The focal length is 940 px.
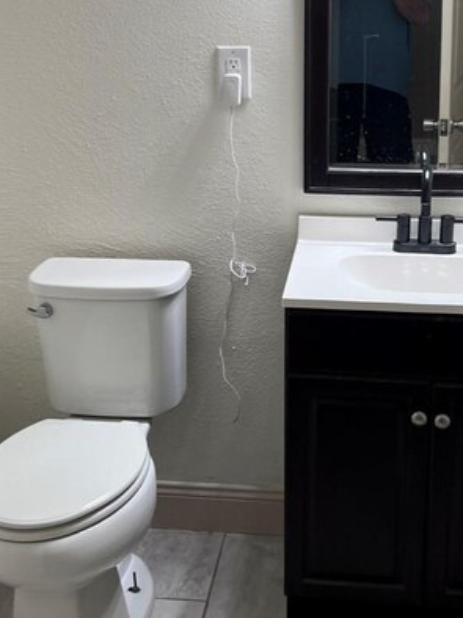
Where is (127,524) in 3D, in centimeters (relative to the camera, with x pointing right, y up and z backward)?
(-21, -43, -196)

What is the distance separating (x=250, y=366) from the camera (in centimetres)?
248

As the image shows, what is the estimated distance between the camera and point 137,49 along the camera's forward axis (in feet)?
7.40

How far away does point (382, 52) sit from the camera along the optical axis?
2159mm

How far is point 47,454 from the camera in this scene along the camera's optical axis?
2.07m

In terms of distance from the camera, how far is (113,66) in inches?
89.7

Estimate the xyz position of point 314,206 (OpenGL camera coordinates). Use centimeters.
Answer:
(21, 26, -232)

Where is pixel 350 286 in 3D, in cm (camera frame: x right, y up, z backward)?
(26, 5, -202)

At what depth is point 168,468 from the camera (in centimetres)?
261

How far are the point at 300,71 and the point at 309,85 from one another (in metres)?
0.04

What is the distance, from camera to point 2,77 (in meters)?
2.33

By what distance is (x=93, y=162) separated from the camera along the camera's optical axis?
2.36 metres

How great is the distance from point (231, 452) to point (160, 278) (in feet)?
1.95

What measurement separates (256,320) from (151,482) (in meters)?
0.55

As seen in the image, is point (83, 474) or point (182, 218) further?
point (182, 218)

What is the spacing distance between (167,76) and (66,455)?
3.04ft

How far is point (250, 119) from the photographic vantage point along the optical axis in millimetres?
2271

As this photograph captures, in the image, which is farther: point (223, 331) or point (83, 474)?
point (223, 331)

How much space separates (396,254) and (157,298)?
0.57m

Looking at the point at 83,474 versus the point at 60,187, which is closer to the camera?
the point at 83,474

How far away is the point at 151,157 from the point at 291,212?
1.23 feet
